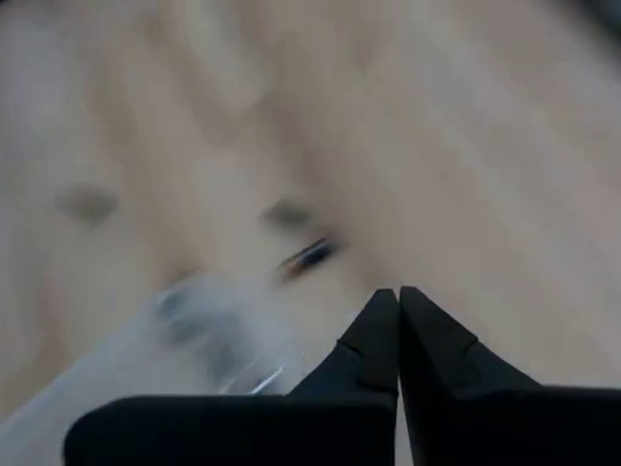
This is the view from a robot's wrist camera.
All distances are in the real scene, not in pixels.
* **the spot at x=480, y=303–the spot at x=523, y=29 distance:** 24.0 centimeters
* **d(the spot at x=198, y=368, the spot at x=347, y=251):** 14.3 centimeters
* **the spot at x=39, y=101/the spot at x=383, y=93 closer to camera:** The spot at x=383, y=93
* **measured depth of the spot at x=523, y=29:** 34.4 centimeters
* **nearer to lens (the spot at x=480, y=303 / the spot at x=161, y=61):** The spot at x=480, y=303
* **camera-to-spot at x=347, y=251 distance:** 32.4 centimeters
